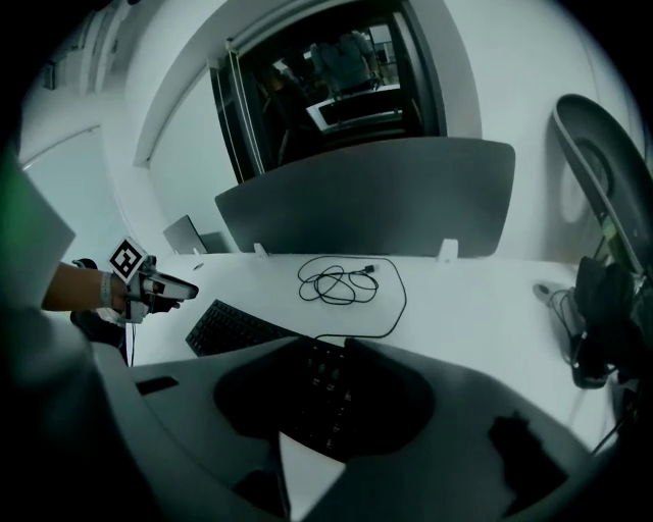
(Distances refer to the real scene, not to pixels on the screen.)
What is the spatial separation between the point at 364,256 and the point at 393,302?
0.159 meters

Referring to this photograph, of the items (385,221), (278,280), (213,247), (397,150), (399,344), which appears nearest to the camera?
(399,344)

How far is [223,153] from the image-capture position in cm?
55.7

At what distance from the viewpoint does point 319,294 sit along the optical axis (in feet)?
1.032

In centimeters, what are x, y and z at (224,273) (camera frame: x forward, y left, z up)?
(50.0, 38.2, -4.8)

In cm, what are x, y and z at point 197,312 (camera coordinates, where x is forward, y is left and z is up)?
(34.9, 37.8, -14.9)

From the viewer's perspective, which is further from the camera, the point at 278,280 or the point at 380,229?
the point at 278,280

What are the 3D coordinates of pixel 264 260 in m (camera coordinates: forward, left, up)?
(0.506, 0.222, 0.001)

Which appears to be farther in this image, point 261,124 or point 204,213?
point 204,213

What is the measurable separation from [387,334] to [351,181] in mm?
284

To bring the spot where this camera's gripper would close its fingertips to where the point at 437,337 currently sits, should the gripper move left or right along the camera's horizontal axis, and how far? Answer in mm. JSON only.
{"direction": "right", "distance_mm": 166}

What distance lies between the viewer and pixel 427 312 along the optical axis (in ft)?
0.736

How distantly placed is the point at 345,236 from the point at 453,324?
11.23 inches

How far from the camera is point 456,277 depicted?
0.262 m

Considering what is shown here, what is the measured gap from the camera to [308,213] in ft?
1.202

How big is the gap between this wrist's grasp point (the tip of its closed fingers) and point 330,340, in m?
0.142

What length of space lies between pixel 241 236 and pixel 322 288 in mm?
394

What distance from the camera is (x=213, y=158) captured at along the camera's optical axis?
586 mm

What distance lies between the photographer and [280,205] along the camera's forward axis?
38.0cm

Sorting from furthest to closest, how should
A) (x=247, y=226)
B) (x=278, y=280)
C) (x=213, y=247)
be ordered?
1. (x=213, y=247)
2. (x=247, y=226)
3. (x=278, y=280)

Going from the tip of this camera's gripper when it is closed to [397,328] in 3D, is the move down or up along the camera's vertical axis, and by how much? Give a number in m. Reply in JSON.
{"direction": "down", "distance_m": 0.053}

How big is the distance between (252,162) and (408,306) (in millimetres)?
852

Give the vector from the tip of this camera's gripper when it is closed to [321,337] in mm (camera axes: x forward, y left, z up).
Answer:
(126, 5, -72)

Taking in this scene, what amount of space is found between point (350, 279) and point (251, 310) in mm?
234

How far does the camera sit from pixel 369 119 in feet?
1.690

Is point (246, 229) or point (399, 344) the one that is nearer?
point (399, 344)

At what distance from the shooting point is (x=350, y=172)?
0.274 metres
